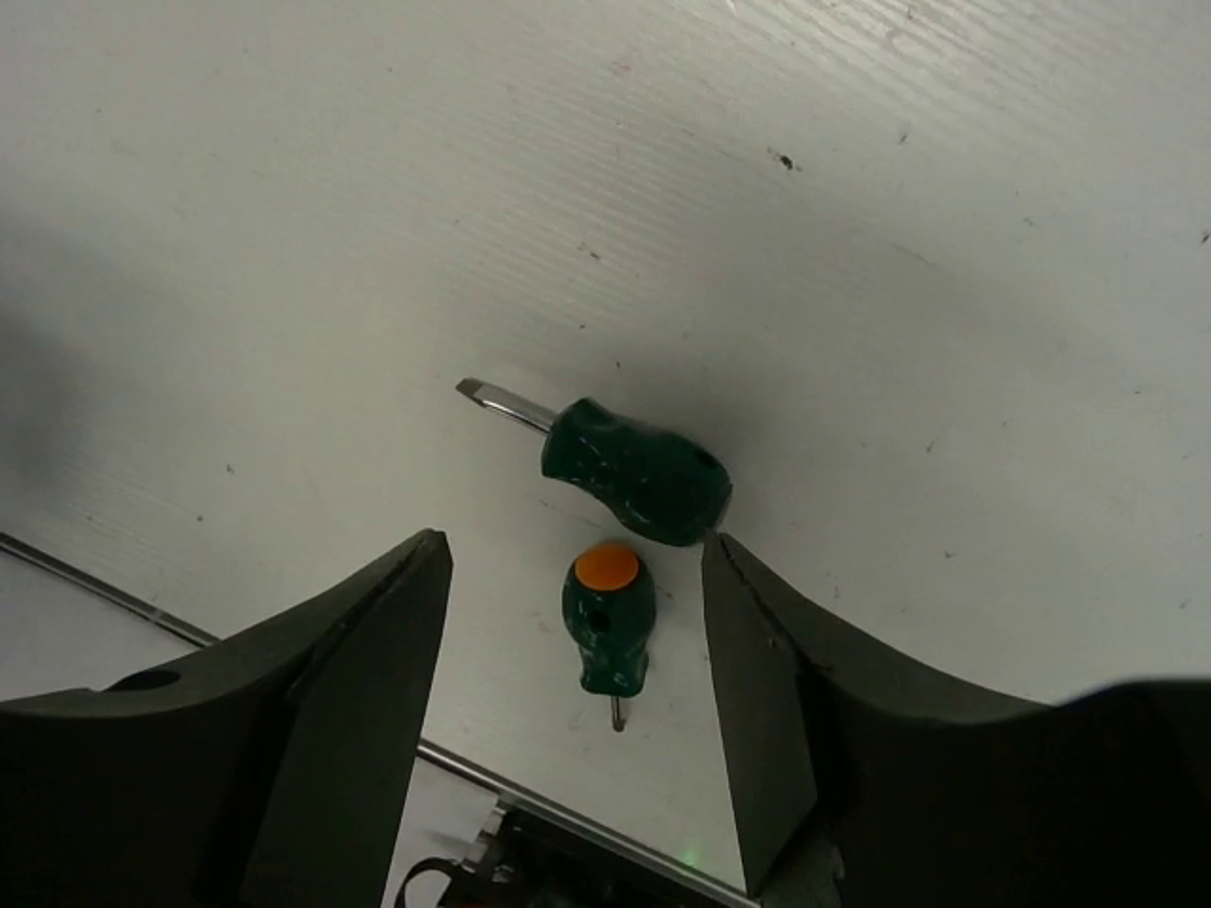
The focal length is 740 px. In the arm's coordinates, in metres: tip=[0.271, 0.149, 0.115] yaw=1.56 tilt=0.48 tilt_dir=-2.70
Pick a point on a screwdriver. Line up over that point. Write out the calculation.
Screwdriver: at (663, 483)
Spot straight below the gripper: (659, 376)
Gap right in the image ≈ 0.006 m
Gap up in the image ≈ -0.025 m
Image right, in the arm's axes = (cos(yaw), sin(yaw)) = (cos(1.56), sin(1.56)) = (0.011, 1.000)
Image up, in the arm's axes = (-sin(yaw), cos(yaw)) = (-1.000, 0.011)
Move = gap right · image right + gap up · image up = 0.006 · (0.011, 1.000) + (-0.025) · (-1.000, 0.011) = (0.025, 0.006) m
Target = tip + move = (0.271, 0.149) + (0.025, 0.006) = (0.296, 0.155) m
Length of the move = √(0.025² + 0.006²) = 0.026 m
Lined up before moving (within 0.02 m)? 0.026 ≥ 0.02, so no
